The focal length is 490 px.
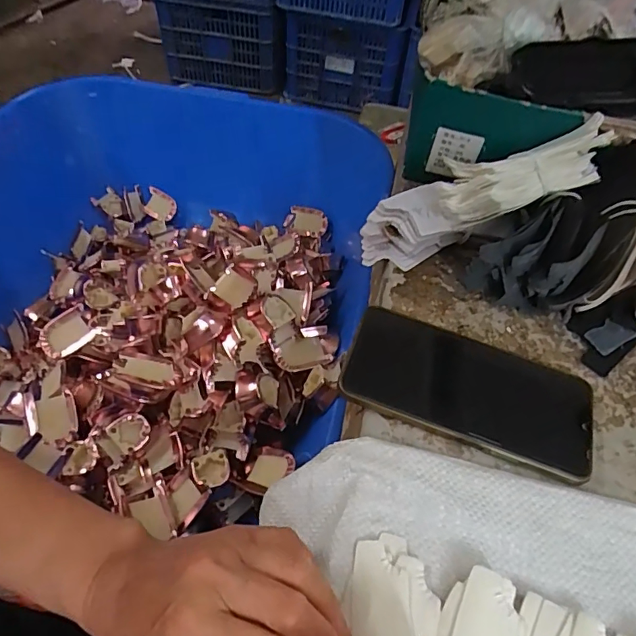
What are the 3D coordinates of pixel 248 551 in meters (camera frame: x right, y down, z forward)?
(-0.034, 0.114, 0.238)

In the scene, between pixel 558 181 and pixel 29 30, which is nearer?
pixel 558 181

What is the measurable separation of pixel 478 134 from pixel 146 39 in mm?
1922

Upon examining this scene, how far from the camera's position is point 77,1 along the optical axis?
2064mm

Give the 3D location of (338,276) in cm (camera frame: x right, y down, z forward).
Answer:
(2.5, -5.1, 59.5)

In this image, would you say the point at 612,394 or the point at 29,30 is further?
the point at 29,30

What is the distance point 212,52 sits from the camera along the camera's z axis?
1823mm

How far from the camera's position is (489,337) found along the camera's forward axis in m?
0.365

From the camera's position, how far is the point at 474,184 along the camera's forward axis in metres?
0.360

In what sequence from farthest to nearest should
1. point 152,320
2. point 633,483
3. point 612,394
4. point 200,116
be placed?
point 200,116
point 152,320
point 612,394
point 633,483

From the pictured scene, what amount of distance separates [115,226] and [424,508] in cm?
62.5

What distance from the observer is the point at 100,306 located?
1.809 ft

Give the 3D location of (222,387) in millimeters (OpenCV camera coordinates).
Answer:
(-83, 60, 427)

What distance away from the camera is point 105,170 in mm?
756

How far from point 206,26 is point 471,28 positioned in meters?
1.704

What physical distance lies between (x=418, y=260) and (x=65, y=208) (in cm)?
52.6

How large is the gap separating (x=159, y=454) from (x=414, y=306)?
9.91 inches

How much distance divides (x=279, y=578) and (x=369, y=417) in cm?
12.0

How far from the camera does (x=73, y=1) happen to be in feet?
6.745

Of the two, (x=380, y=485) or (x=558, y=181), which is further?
(x=558, y=181)

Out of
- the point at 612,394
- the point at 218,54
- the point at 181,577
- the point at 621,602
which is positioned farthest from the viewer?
the point at 218,54

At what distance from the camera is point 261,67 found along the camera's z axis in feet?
6.177

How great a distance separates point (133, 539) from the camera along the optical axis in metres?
0.266
